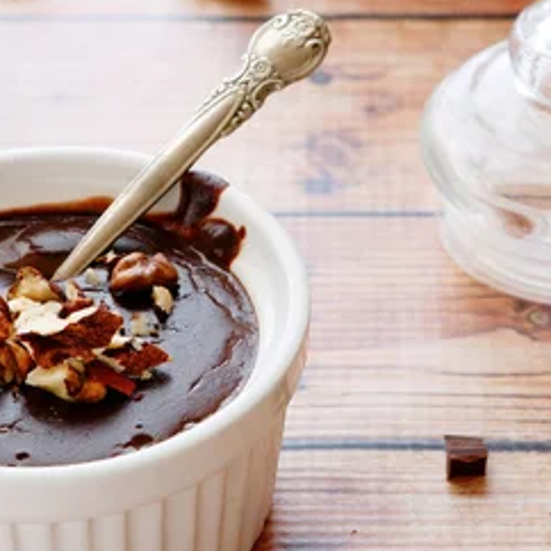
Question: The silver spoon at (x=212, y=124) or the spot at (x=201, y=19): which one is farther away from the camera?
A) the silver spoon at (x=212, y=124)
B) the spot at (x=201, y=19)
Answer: B

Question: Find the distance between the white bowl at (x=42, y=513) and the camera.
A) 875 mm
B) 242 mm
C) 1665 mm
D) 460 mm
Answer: D

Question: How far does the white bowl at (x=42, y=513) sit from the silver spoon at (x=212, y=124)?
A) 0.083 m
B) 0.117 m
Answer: A

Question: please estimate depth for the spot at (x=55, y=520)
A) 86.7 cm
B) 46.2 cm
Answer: B

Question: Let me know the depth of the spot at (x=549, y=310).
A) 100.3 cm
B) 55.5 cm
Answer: B

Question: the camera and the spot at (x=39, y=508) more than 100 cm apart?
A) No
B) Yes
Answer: A

